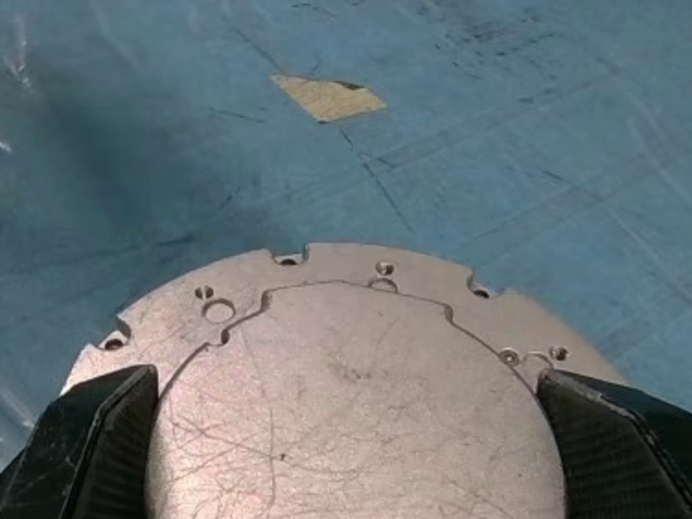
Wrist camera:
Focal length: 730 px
From the look of it, point [330, 103] is 22 centimetres from the camera.
Point [573, 369] lies at roughly 11 centimetres from the camera.
Point [275, 273] sits 12 centimetres from the camera.
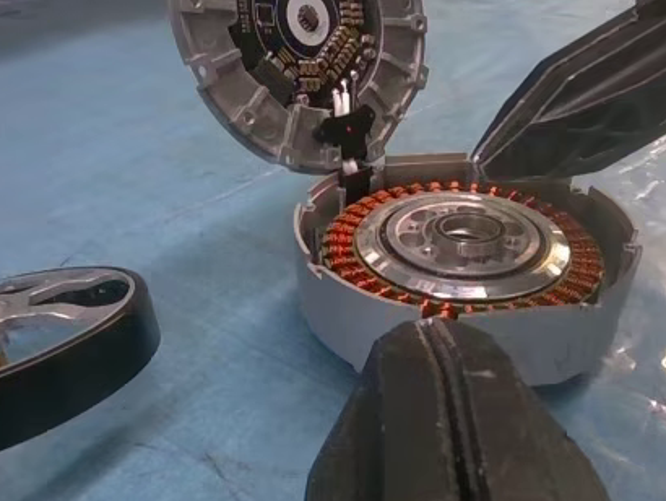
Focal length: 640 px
From the look of it, point [108, 217] is 25 centimetres from the camera.
Point [195, 243] lies at roughly 23 centimetres from the camera.
Point [179, 485] sits 14 centimetres from the camera.
